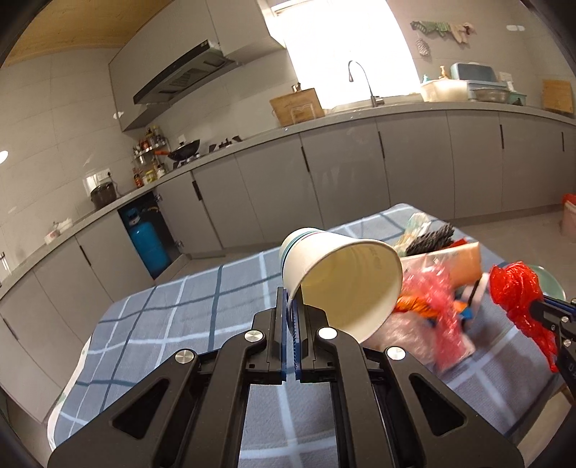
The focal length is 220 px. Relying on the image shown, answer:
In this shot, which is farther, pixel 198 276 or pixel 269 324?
pixel 198 276

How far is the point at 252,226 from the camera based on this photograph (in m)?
1.527

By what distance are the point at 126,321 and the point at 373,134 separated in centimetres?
127.9

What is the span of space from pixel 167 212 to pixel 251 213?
2.650 ft

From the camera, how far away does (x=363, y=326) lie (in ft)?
0.413

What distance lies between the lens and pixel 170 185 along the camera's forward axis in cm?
154.8

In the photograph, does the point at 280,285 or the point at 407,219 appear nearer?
the point at 280,285

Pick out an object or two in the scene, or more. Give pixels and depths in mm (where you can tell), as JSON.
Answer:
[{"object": "white paper cup", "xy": [338, 277], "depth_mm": 156}, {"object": "bag", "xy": [522, 291]}]

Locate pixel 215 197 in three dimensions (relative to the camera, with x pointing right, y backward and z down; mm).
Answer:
(-495, -1494, -268)

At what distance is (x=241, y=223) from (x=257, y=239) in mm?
159

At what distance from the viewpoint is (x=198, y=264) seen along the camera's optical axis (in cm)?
178.5

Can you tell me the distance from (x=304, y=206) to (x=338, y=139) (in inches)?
18.04

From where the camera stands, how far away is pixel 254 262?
0.503 meters

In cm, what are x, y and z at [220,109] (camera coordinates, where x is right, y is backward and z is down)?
(-58.2, -169.9, -112.4)

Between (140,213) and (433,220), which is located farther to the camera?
(140,213)

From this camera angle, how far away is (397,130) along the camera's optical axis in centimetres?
96.4

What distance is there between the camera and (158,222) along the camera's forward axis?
1.775m

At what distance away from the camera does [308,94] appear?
135.5cm
